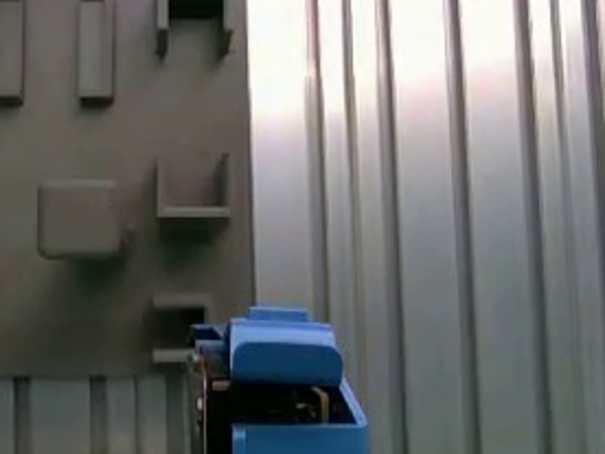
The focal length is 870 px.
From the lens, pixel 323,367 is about 13 cm away.
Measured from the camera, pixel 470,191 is 49 cm away.
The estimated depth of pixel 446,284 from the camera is 48 cm.
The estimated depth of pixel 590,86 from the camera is 50 cm.
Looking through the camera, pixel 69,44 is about 45 cm away.
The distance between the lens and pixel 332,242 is 47 cm.
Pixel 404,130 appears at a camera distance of 48 cm.
